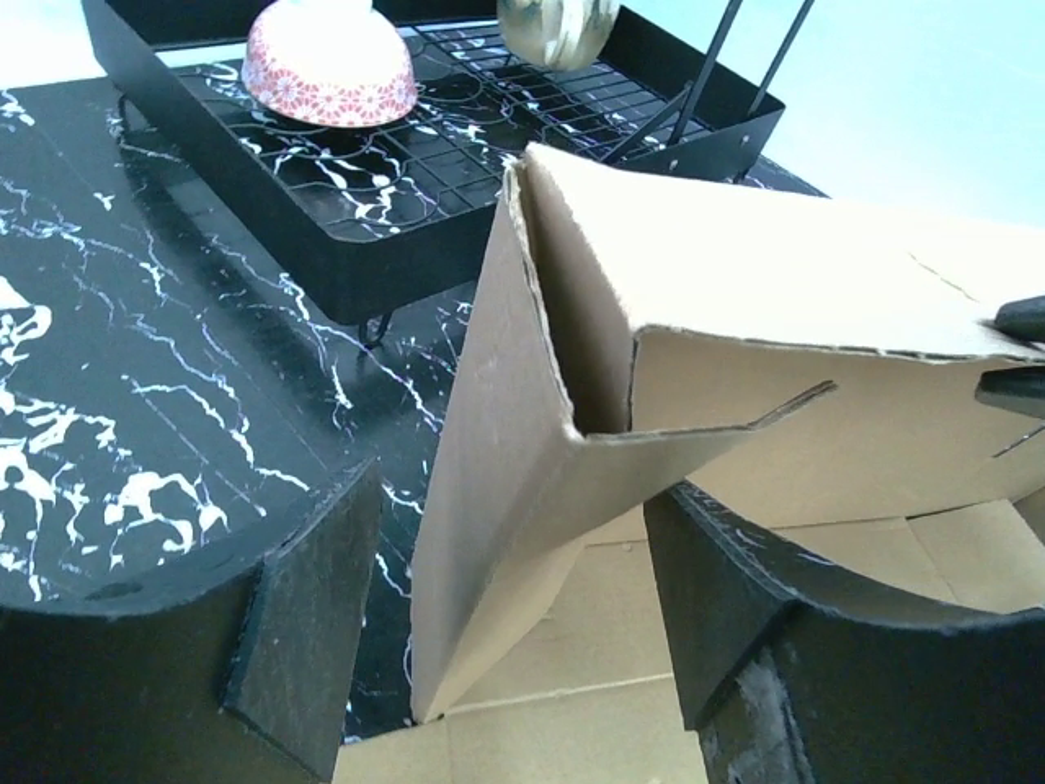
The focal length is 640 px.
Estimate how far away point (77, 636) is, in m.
0.043
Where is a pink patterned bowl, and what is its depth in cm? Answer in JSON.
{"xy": [329, 64], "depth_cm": 39.0}
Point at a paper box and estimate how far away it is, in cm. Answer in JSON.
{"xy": [789, 311], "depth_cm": 10.0}
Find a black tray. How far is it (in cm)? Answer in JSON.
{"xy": [376, 219], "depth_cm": 39.6}
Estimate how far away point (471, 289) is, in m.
0.373
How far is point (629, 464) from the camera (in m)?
0.100
